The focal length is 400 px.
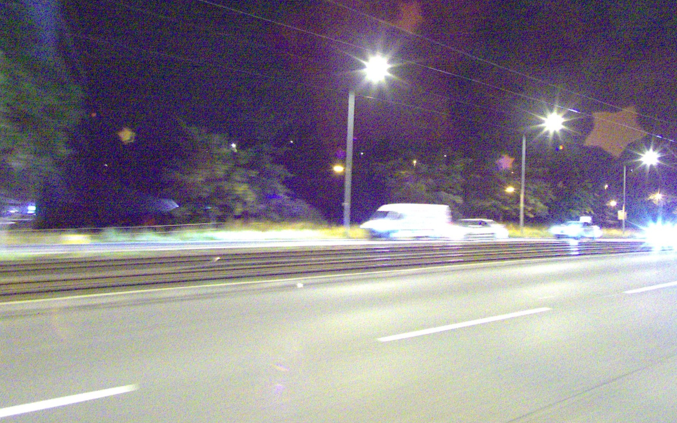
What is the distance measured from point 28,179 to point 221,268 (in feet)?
59.9

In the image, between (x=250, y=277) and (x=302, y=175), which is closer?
(x=250, y=277)

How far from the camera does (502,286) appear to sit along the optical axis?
7667mm

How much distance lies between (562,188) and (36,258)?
6705 centimetres

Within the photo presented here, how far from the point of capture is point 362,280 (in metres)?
7.79

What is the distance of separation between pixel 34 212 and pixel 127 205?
29402 millimetres

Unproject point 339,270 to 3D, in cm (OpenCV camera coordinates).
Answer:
(2, 117, 820)

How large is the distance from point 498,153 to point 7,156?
53792 mm

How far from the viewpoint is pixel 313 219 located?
42.0m

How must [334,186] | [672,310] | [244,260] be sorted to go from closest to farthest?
[672,310], [244,260], [334,186]

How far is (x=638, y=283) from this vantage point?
8.25 meters

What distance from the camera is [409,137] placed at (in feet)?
146

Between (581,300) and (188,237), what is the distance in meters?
21.2

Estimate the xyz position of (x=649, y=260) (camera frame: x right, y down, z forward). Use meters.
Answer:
(9.44, 1.43, 12.28)

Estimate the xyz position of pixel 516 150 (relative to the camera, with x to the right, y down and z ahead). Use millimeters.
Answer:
(23491, -7763, 52857)

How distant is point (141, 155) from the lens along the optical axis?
6817 centimetres

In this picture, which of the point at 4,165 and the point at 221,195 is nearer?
the point at 4,165

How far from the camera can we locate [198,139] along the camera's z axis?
30.9m

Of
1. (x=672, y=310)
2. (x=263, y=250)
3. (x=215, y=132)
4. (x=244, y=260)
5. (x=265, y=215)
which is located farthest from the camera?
(x=265, y=215)

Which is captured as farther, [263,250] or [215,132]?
[215,132]

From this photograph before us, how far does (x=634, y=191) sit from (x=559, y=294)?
301 feet

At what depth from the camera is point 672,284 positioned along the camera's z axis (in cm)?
822

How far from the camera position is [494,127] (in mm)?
53894
